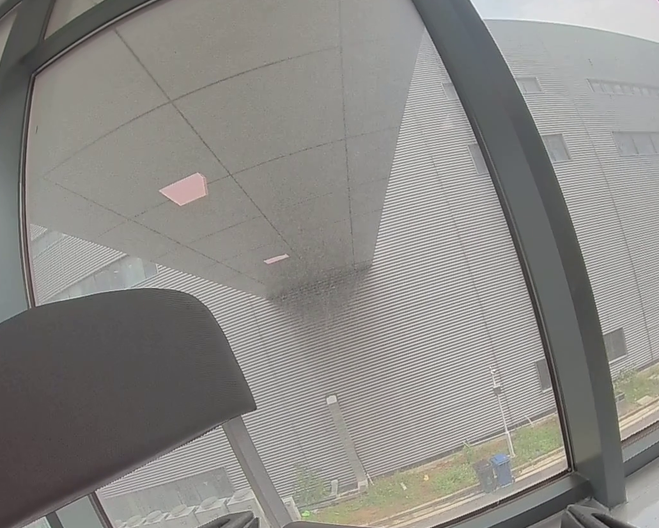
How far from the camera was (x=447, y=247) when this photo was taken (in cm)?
85.8

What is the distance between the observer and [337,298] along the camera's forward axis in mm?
897

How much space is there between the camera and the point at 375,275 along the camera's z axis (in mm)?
888

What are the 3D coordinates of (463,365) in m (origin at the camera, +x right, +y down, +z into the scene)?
(0.357, 0.264, 0.802)

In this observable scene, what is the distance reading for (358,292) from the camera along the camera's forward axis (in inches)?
35.02

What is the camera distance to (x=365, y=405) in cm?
82.2

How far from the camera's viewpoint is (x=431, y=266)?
855 millimetres

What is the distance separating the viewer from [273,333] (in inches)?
35.03

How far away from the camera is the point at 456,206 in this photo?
34.53 inches

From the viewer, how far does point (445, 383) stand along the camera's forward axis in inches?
31.57

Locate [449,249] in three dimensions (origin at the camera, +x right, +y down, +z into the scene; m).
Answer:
(0.317, -0.046, 0.855)
